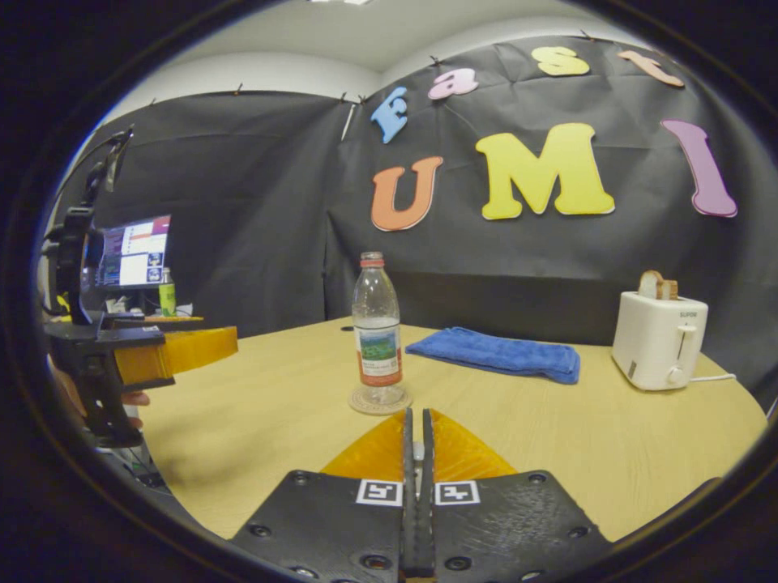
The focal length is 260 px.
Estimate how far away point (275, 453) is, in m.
0.193
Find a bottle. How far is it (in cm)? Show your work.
Position in the image: (374, 308)
Edges: (354, 330), (399, 327)
Size in pixels = √((399 − 354)² + (330 − 327)²) = 45 px
Actual size ≈ 5.7 cm
Distance from the camera = focal length × actual size / size in pixels = 260 × 5.7 / 45 = 32.9 cm
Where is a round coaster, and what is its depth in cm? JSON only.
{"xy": [363, 406], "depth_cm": 31.4}
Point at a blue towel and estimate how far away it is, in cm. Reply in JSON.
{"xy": [463, 346], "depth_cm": 53.1}
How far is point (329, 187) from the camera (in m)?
1.023
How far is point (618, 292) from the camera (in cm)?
44.3
